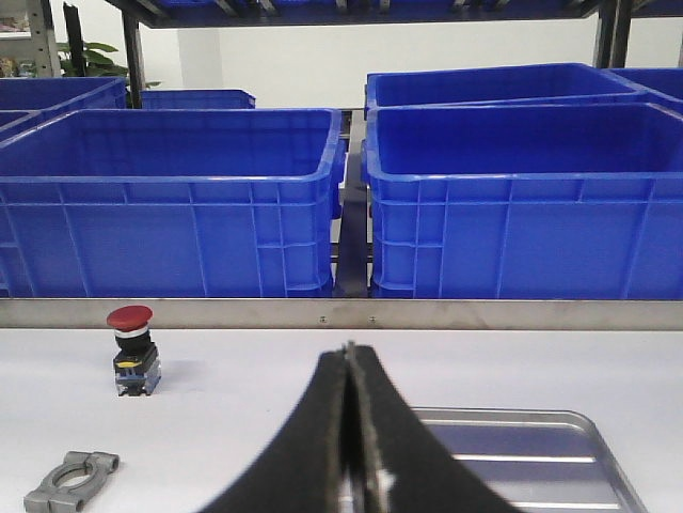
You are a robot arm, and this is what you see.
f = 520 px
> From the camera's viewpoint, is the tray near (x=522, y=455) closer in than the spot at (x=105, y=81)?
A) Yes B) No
A) Yes
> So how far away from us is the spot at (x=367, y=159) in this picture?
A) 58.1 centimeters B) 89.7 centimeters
A) 58.1 centimeters
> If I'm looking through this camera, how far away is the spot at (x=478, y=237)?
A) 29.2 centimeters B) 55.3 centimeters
B) 55.3 centimeters
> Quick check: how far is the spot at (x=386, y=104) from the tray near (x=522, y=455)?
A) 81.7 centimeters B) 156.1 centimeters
A) 81.7 centimeters
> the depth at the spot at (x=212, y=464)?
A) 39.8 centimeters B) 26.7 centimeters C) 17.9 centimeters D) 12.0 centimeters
A) 39.8 centimeters
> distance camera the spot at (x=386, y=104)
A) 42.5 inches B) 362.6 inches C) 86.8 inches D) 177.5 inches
A) 42.5 inches
